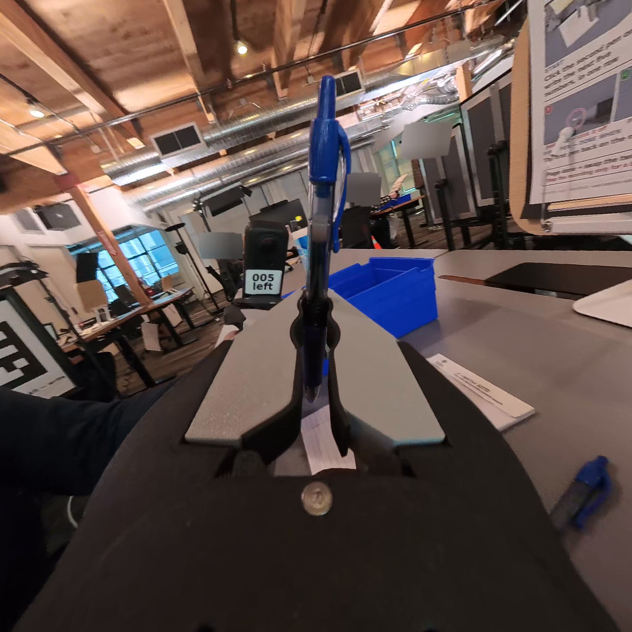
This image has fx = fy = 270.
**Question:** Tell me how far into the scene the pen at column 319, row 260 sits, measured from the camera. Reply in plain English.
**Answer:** Roughly 0.11 m from the viewpoint.

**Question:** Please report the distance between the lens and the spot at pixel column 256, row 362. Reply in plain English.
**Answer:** Looks like 0.09 m.

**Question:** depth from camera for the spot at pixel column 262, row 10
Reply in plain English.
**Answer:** 3.05 m.

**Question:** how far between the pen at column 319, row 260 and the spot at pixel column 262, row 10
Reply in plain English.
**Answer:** Straight line: 4.61 m.

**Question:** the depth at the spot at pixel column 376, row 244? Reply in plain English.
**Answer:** It's 3.18 m away.

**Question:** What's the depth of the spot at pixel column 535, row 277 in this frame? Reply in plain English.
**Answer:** The depth is 0.45 m.

